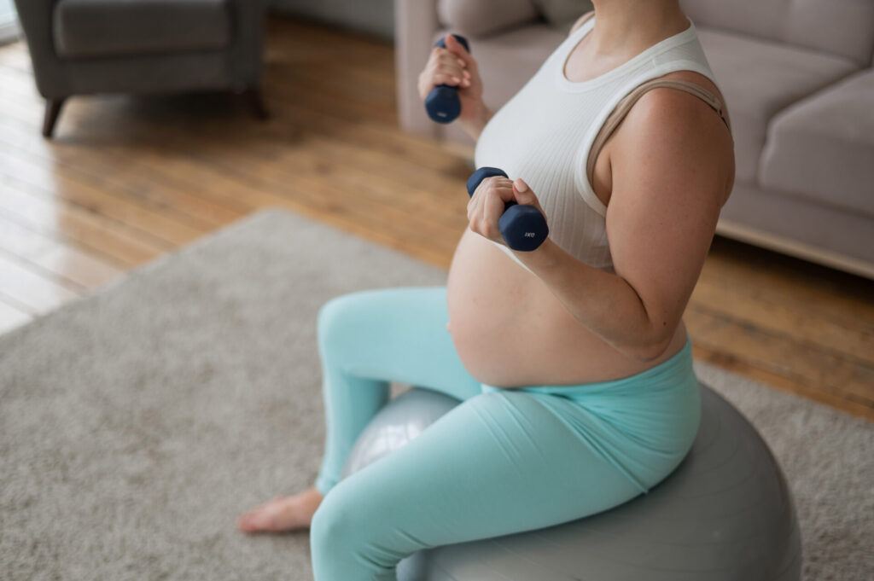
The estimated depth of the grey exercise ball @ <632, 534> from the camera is 1.88 metres.
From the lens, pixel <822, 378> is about 2.93 metres away.
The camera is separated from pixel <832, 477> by 2.59 metres.
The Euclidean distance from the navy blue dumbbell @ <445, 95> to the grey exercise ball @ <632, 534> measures 0.71 metres.
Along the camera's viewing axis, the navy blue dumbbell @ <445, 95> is 2.00 metres out.
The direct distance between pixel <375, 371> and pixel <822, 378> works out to 1.22 metres.
